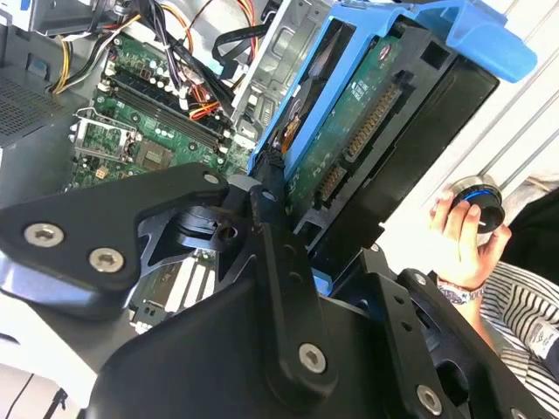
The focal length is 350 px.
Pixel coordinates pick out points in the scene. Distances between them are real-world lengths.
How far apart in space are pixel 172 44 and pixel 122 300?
32.5 cm

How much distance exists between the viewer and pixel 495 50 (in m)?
0.08

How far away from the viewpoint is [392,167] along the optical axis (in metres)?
0.11

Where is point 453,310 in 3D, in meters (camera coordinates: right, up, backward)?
(0.056, -0.032, -0.109)

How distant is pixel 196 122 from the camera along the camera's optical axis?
0.40m

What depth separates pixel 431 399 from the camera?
0.07 metres

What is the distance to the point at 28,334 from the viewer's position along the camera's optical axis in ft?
0.20

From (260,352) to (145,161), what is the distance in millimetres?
423

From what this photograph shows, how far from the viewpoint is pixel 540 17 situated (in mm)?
367

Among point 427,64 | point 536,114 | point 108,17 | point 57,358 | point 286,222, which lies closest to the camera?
point 57,358

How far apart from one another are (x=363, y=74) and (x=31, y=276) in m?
0.11

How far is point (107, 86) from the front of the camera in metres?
0.38

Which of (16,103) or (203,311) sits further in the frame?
(16,103)

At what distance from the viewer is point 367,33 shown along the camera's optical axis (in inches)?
4.79

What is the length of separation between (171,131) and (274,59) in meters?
0.21

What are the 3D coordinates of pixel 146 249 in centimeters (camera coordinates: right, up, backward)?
(-3.5, -1.1, -9.3)

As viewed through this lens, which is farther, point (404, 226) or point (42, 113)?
point (404, 226)

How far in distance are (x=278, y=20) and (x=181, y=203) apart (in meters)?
0.20

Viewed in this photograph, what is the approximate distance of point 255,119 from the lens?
279mm

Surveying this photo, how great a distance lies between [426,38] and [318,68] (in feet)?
0.27

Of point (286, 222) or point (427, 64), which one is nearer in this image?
point (427, 64)

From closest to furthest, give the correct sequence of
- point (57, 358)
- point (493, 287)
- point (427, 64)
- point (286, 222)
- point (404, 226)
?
1. point (57, 358)
2. point (427, 64)
3. point (286, 222)
4. point (404, 226)
5. point (493, 287)

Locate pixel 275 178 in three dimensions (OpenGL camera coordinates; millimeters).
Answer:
(-1, 12, -146)
